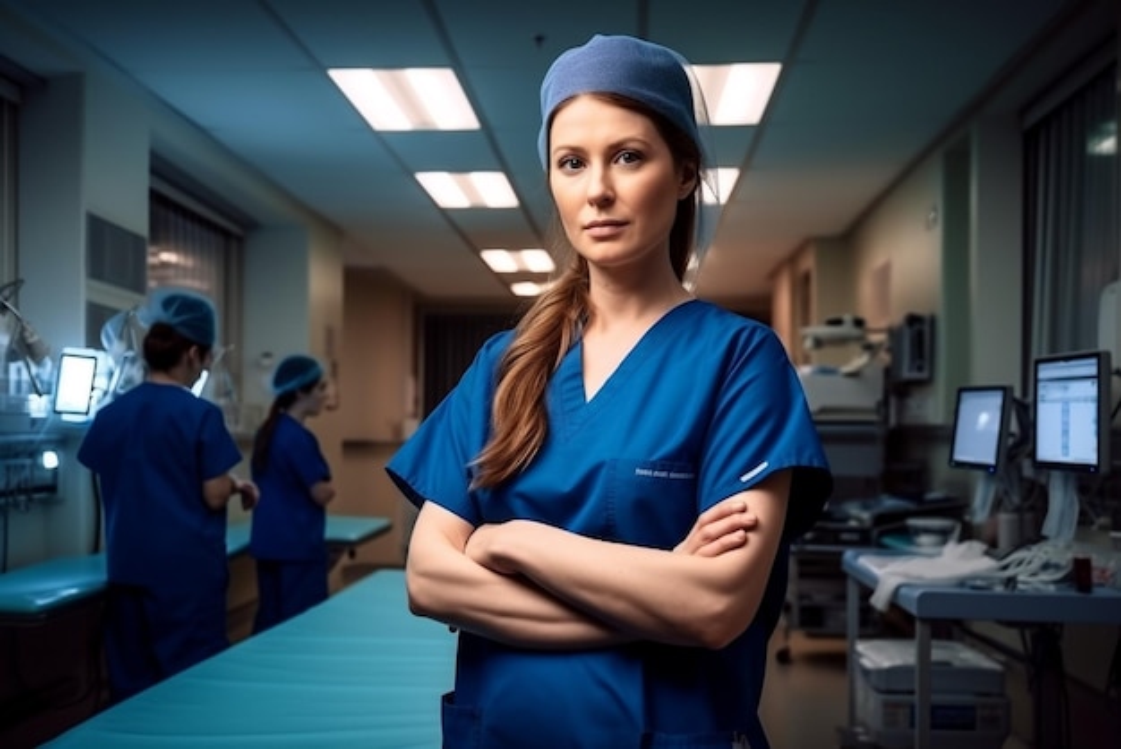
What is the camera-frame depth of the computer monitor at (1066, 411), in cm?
293.8
